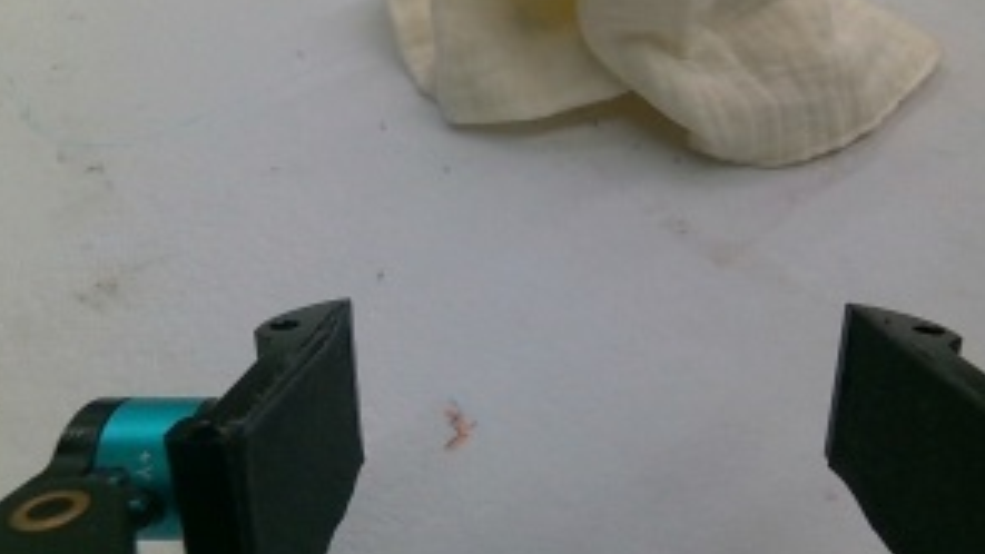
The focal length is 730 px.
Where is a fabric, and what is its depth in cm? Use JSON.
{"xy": [562, 8], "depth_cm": 23.8}
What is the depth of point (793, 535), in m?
0.160
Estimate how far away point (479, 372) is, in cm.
18.6
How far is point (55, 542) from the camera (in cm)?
6.1
